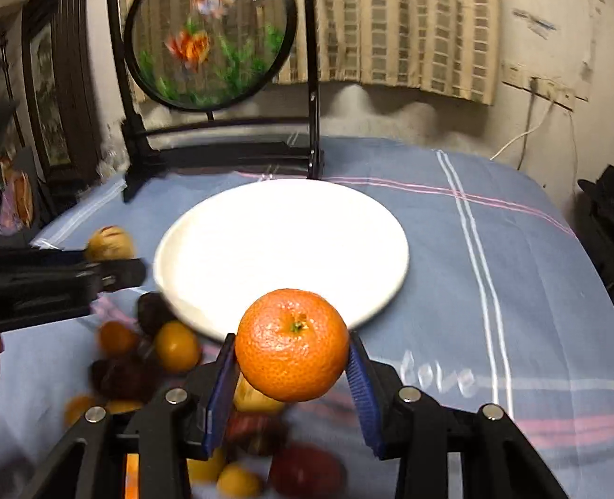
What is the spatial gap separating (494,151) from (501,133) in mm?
79

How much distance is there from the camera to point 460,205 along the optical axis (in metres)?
0.359

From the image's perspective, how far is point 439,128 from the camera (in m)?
0.902

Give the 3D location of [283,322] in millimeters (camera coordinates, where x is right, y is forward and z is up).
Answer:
(-8, 100, -26)

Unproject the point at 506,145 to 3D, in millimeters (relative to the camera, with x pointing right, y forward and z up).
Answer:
(691, 779, 369)

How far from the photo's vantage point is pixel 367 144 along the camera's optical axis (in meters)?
0.541

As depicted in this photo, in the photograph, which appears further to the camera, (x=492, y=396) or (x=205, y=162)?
(x=205, y=162)

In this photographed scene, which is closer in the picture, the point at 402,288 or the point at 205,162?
the point at 402,288

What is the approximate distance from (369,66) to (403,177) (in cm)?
58.3

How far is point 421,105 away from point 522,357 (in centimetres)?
94.0

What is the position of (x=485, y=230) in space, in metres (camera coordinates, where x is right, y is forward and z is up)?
(0.227, 0.316, 0.027)

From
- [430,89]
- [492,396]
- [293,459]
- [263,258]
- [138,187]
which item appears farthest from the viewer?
[430,89]

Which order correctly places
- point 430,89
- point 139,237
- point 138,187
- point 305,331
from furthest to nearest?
point 430,89, point 138,187, point 139,237, point 305,331

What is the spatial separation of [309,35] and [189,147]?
0.922 feet

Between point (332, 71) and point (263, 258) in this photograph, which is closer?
point (263, 258)

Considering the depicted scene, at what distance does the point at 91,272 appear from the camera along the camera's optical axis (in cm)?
10.6

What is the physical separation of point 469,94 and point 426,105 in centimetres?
18.3

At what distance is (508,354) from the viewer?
192mm

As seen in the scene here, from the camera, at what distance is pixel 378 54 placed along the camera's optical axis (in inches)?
28.96

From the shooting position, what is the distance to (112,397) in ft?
0.523

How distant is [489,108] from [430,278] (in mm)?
914

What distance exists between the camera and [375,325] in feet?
0.771

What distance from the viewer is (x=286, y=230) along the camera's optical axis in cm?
34.0
